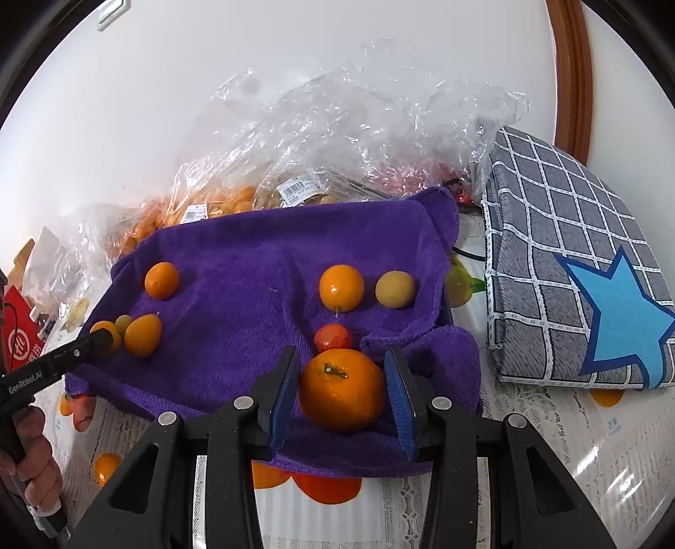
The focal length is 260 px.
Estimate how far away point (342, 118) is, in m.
0.27
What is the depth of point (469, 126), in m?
0.19
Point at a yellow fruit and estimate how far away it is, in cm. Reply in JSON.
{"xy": [144, 332], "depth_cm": 16.6}
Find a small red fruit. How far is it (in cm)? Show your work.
Position in the image: (333, 336)
Endpoints: (314, 340), (350, 334)
Size in pixels = √((350 - 314)² + (340 - 334)²) = 36 px
Actual size ≈ 2.2 cm
Distance = focal length · actual size / size in pixels = 260 · 2.2 / 36 = 15.9 cm
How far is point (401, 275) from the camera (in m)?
0.17
